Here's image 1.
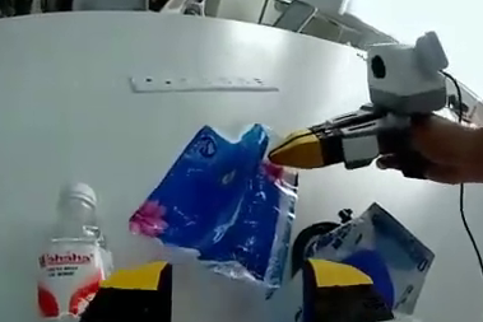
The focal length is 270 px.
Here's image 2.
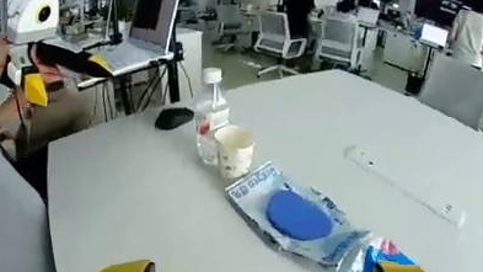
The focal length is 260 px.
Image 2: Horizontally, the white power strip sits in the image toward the right.
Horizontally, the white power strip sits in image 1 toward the left.
